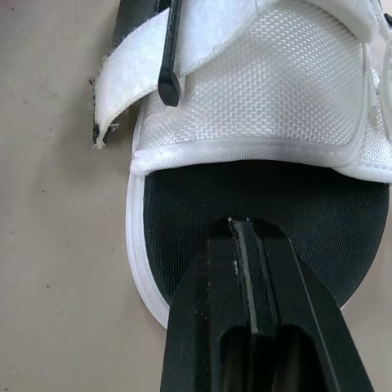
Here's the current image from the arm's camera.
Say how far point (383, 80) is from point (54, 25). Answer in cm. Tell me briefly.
Roughly 12.7 cm in a straight line.
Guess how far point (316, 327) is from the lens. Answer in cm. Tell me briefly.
Somewhere near 5.4 cm.
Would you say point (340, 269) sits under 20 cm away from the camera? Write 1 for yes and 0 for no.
1
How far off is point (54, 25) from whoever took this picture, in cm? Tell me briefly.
About 12.6 cm.
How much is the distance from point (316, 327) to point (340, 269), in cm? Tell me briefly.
About 5.8 cm.
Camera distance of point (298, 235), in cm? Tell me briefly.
Close to 10.5 cm.
